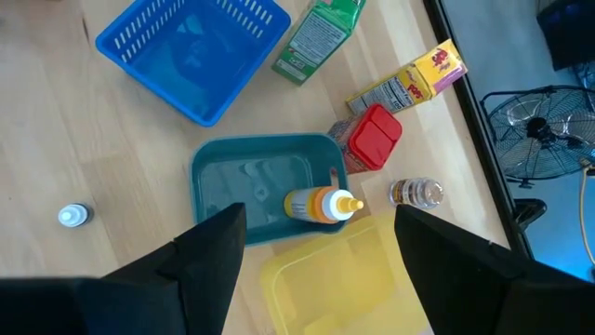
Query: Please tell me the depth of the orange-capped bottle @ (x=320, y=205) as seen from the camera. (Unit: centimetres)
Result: 27.5
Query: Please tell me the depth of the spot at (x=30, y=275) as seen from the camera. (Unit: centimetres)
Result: 25.0
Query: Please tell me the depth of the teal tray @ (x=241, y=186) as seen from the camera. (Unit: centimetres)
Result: 32.9
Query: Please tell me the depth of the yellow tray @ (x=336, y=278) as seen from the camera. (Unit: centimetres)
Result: 36.5
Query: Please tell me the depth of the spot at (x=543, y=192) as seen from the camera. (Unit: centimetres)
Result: 201.6
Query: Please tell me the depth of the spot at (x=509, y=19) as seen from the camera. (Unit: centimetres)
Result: 207.4
